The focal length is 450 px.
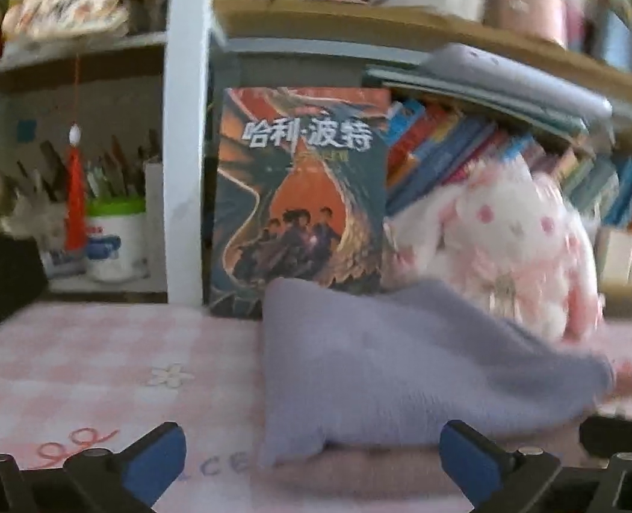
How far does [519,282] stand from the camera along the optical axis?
40.1 centimetres

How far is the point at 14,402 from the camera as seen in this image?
248 millimetres

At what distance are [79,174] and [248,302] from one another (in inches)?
9.70

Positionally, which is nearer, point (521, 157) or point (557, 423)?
point (557, 423)

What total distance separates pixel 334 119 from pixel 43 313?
358 mm

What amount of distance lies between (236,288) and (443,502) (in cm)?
28.7

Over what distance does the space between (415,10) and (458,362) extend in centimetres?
37.6

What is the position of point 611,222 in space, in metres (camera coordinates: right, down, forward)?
(0.432, -0.064, 0.557)

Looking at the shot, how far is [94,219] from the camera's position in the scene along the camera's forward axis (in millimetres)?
491

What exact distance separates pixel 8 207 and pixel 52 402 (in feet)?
1.230

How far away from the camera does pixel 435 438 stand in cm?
18.8

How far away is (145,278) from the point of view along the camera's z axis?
0.524 m

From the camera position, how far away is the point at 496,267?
0.407 m

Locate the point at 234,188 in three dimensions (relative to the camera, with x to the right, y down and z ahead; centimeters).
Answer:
(-7.9, -6.7, 43.0)

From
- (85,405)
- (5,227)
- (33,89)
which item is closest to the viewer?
(85,405)

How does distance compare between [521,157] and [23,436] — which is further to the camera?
[521,157]

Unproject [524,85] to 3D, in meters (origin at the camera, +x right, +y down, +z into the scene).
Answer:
(0.222, -0.192, 0.424)

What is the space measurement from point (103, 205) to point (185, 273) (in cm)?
15.2

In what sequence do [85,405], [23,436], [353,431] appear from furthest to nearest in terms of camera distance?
[85,405] → [23,436] → [353,431]

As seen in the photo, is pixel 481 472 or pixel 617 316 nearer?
pixel 481 472

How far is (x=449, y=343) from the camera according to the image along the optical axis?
0.883ft

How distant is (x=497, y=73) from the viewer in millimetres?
414

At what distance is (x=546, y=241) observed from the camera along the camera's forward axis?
393 mm
